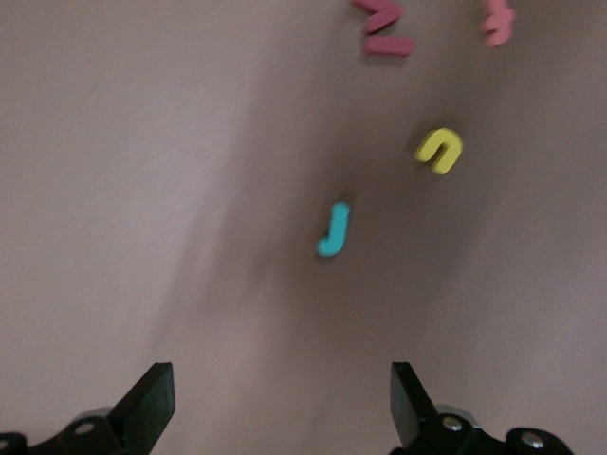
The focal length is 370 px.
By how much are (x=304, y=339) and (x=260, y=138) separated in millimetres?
139

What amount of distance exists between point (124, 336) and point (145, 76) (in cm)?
16.5

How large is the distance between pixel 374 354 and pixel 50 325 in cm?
21.8

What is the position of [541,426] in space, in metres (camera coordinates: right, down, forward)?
(0.189, 0.157, 0.294)

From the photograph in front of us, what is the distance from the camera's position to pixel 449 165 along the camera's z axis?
23.5 centimetres

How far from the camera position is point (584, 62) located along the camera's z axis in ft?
0.782

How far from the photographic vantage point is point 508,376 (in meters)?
0.281

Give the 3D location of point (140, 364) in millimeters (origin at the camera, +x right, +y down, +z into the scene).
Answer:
(-112, 90, 247)

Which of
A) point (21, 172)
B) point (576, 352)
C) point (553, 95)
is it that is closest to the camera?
point (21, 172)

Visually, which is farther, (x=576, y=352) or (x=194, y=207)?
(x=576, y=352)

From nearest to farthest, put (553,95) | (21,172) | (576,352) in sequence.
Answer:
(21,172) → (553,95) → (576,352)

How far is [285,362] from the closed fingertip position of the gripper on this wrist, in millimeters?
99

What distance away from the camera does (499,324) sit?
0.271 meters

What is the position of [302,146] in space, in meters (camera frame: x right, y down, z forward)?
(-0.003, -0.053, 0.229)

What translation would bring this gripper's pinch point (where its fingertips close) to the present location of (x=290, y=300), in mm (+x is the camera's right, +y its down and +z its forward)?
(0, -15, 85)

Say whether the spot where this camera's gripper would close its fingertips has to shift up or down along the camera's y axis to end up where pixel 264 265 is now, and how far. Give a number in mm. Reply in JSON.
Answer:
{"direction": "up", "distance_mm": 40}

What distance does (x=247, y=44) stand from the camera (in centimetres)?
21.4

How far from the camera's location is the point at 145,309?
24.0cm

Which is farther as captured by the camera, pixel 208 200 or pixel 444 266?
pixel 444 266

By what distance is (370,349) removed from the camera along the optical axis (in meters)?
0.263

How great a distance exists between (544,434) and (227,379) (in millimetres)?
205

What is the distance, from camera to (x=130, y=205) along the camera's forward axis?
8.88 inches

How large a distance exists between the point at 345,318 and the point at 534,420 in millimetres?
183

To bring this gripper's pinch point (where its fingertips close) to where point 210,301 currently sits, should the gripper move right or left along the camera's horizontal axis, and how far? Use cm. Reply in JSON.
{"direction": "left", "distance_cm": 5.4}

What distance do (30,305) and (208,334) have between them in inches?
4.42

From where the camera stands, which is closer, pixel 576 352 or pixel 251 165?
pixel 251 165

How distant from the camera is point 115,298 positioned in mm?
236
